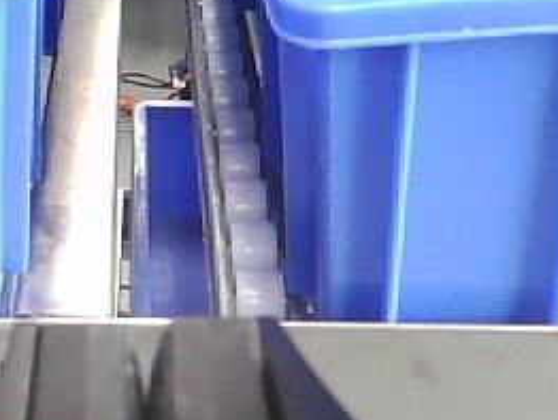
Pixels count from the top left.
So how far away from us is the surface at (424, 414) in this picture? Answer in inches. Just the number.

17.0

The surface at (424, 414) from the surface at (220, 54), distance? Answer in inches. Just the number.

12.3

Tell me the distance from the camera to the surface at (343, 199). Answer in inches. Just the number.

15.5

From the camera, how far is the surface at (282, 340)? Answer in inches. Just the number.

4.4

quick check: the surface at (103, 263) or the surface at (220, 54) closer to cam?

surface at (103, 263)

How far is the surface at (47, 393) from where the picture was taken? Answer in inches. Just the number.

4.0

